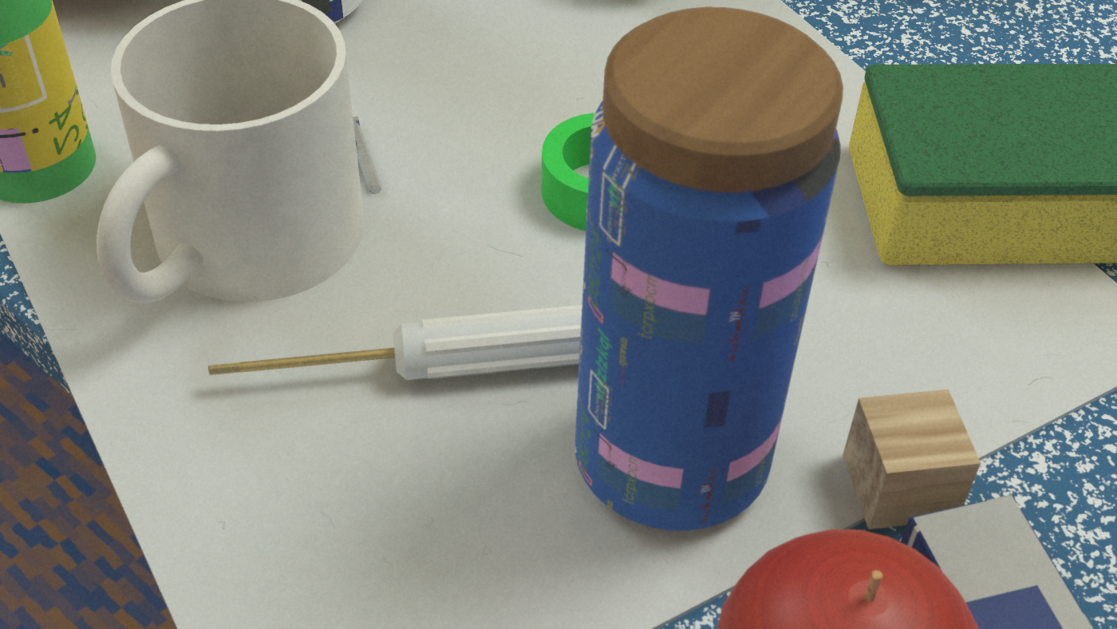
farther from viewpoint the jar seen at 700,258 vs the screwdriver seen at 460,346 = screwdriver
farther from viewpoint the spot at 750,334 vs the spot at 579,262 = spot at 579,262
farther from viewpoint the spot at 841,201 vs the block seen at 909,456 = spot at 841,201
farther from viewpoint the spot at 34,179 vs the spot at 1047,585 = spot at 34,179
